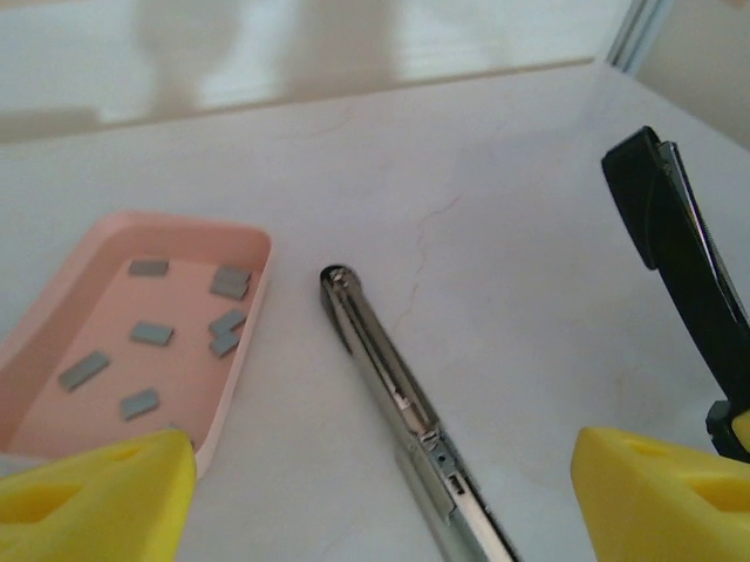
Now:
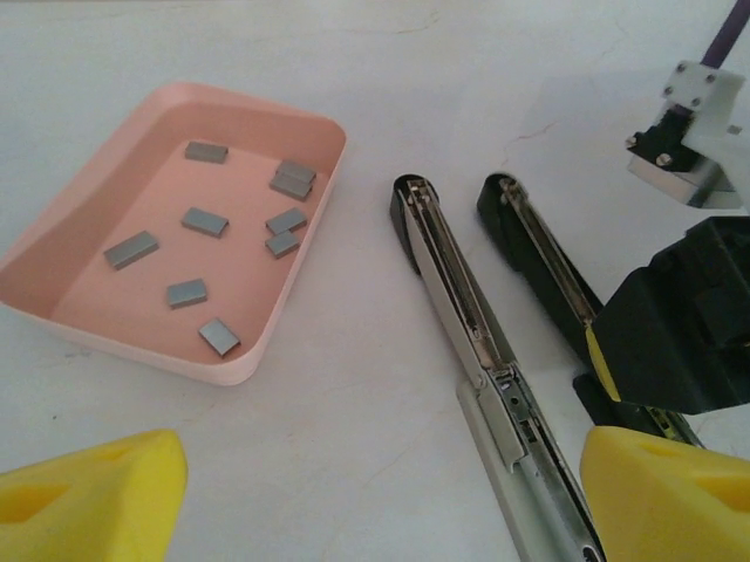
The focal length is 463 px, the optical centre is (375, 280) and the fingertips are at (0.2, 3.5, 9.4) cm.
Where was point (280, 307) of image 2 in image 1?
[226, 403]
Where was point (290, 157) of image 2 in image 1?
[225, 262]
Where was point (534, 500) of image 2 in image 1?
[469, 547]
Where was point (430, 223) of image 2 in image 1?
[354, 306]
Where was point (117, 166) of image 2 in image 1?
[65, 296]
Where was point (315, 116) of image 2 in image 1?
[244, 226]
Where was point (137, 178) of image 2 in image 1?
[85, 302]
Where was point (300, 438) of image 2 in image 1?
[255, 525]
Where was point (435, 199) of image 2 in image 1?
[357, 285]
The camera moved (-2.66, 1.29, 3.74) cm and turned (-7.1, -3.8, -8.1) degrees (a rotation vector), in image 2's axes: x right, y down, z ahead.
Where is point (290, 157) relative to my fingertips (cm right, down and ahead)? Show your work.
Match in image 1: (225, 262)
Lens distortion: small
Without the rotation = (225, 262) rotated by (7.1, 3.8, 8.1) degrees = (264, 186)
Shift in y = 186 - 157 = 29 px
Pixels from centre = 186 - 280 = -94 px
Depth = (focal length × move down - pixels from centre × move ahead) / shift = (463 × 1.29 - (-94) × 3.74) / 29 = (597.27 - (-351.56)) / 29 = 948.83 / 29 = 32.7 cm
Right of the camera = (x - centre x) × depth / focal length = (290 - 375) × 32.7 / 463 = -6.0 cm
Down from the camera = (y - centre y) × depth / focal length = (157 - 280) × 32.7 / 463 = -8.7 cm
Offset = (right, down, depth) - fingertips = (-6.0, -8.7, 32.7) - (0.2, 3.5, 9.4) = (-6.2, -12.2, 23.3) cm
Would closing now pinch that exact spot? no
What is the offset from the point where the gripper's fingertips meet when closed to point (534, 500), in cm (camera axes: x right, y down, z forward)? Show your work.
Match in image 1: (469, 547)
Lens distortion: small
Without the rotation = (469, 547) rotated by (7.1, 3.8, 8.1) degrees = (461, 490)
Shift in x = 461 - 534 = -73 px
Pixels from centre = 461 - 375 = 86 px
Depth = (focal length × move right - pixels from centre × move ahead) / shift = (463 × (-2.66) - 86 × 3.74) / (-73) = (-1231.58 - 321.64) / (-73) = -1553.22 / (-73) = 21.3 cm
Right of the camera ≈ 7.4 cm
Down from the camera ≈ 10.2 cm
Offset = (right, down, depth) - fingertips = (7.4, 10.2, 21.3) - (0.2, 3.5, 9.4) = (7.2, 6.7, 11.9) cm
Would closing now pinch that exact spot? no
